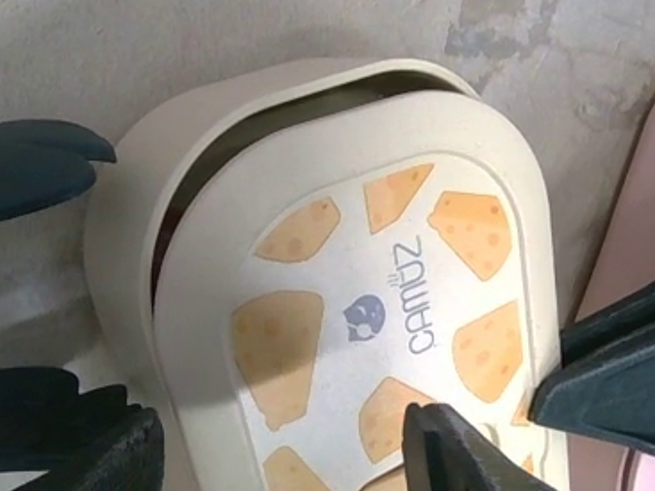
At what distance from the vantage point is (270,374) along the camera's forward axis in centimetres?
15.9

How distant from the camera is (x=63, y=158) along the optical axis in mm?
137

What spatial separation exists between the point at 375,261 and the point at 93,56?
7.8cm

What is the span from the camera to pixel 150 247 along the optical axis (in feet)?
0.471

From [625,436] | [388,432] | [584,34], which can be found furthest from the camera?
[584,34]

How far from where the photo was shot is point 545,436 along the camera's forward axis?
0.679 ft

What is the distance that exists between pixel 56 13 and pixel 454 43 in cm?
11.9

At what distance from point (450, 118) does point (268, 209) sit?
0.153 ft

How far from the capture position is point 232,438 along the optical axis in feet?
0.521

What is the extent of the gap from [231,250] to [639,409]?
0.122 meters

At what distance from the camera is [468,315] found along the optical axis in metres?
0.182

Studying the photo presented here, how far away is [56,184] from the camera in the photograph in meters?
0.134

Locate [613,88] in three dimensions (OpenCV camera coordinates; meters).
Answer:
(0.106, -0.058, 0.286)

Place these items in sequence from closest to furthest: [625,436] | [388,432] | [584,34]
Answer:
[388,432] → [625,436] → [584,34]

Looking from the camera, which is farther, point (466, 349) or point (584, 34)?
point (584, 34)

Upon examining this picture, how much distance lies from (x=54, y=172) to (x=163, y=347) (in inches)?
1.53

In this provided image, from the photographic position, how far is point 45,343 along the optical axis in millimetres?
180

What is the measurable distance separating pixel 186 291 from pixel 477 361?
3.05 inches

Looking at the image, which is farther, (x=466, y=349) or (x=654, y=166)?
(x=654, y=166)

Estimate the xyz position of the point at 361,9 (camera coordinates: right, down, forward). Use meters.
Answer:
(0.009, -0.064, 0.213)

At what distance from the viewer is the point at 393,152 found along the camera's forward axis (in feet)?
0.528

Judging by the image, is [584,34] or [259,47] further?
[584,34]

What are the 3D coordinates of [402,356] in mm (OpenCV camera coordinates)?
(17, 25, 175)
